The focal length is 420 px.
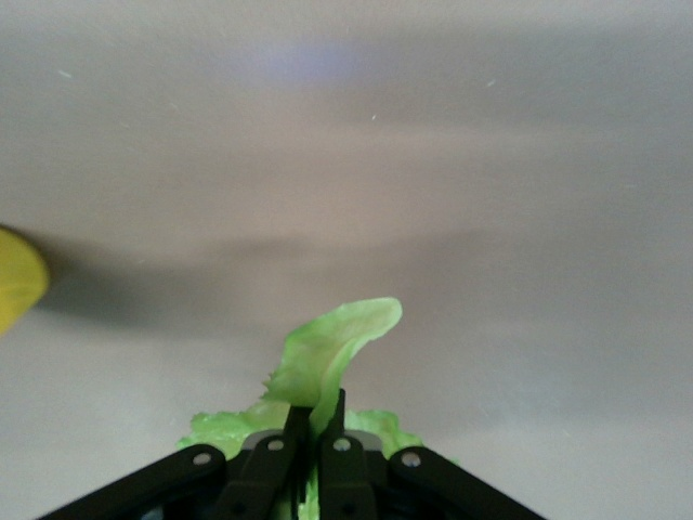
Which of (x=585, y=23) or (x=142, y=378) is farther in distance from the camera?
(x=142, y=378)

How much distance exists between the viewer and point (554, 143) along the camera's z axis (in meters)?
0.180

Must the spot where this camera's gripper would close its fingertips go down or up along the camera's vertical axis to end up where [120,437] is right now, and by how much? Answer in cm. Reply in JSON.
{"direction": "down", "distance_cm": 5.8}

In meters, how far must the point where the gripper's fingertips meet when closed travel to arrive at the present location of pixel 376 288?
0.075

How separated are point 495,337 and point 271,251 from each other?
13.5 cm

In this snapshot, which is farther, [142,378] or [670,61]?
[142,378]

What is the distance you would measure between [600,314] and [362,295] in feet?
0.442

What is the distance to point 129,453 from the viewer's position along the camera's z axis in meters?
0.289

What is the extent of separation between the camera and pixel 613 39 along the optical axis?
159 millimetres

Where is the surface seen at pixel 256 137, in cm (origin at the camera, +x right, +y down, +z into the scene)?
(-3.9, -5.2, 17.5)

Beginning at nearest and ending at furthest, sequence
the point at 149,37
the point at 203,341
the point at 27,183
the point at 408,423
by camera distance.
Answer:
the point at 149,37
the point at 27,183
the point at 203,341
the point at 408,423

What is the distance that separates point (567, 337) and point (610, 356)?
35 mm

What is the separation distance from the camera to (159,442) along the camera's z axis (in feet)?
0.927

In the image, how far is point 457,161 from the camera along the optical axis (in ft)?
0.601

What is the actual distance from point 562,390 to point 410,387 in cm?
9.8

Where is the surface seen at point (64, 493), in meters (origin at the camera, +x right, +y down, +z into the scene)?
(-0.215, 0.175, 0.313)

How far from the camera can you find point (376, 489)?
0.347 feet

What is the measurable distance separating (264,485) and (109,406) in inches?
8.57

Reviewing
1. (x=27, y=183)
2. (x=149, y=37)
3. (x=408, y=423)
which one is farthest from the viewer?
(x=408, y=423)

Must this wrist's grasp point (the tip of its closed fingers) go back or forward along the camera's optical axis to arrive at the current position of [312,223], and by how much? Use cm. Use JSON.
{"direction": "forward", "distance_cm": 3.3}

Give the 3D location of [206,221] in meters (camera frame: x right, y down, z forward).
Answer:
(-0.066, -0.019, 0.195)

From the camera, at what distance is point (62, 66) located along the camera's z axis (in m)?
0.159

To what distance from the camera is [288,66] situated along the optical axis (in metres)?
0.161

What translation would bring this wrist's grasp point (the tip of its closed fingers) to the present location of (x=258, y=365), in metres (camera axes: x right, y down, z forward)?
(-0.042, 0.001, 0.081)

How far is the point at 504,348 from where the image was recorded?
0.243 metres

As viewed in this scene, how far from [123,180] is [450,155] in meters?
0.144
